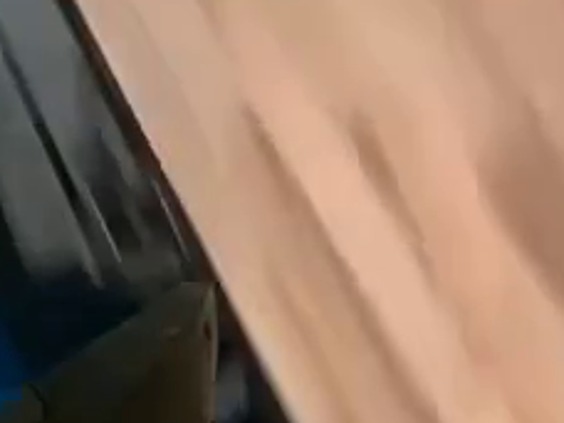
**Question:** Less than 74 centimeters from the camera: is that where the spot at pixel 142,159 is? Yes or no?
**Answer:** yes

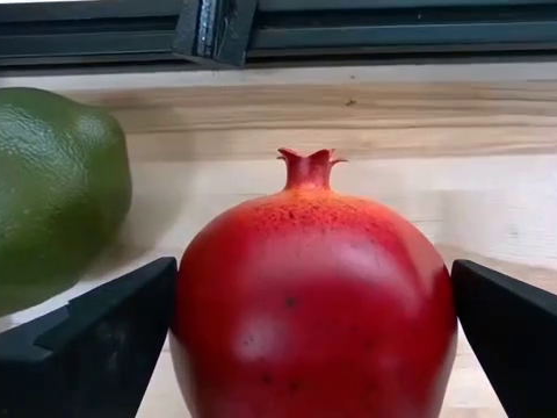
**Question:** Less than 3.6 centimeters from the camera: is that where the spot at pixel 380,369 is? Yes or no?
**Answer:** no

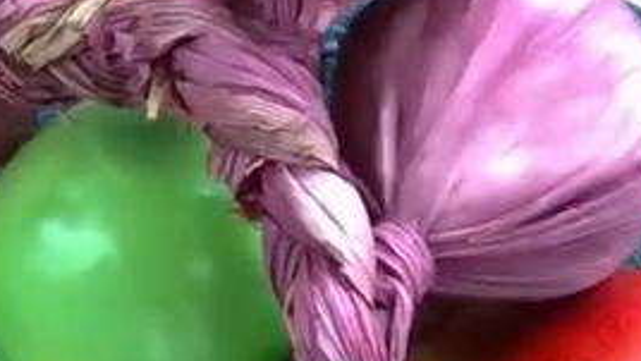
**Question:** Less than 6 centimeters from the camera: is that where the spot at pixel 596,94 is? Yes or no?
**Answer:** no

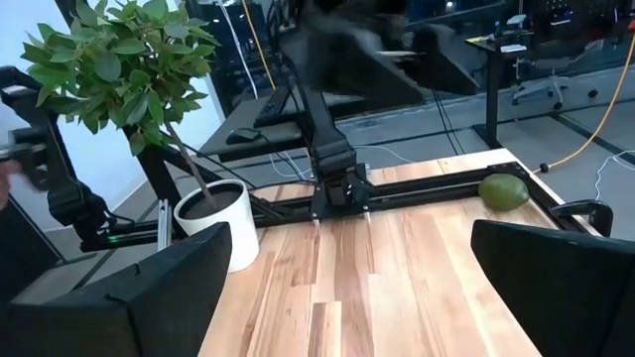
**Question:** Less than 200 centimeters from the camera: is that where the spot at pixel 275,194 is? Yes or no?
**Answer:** yes

